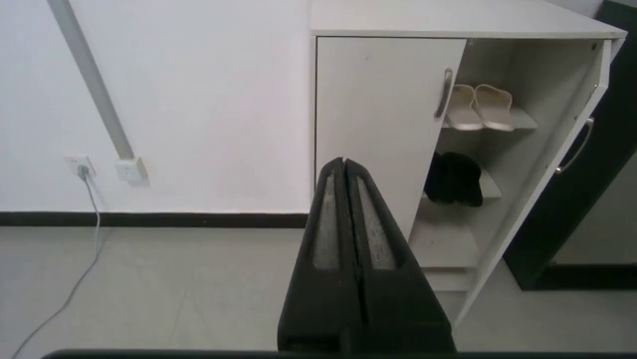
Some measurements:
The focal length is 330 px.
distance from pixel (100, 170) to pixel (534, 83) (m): 1.167
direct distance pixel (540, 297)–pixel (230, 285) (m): 0.933
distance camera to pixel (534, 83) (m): 0.686
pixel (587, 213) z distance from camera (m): 0.754
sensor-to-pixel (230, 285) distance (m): 0.976
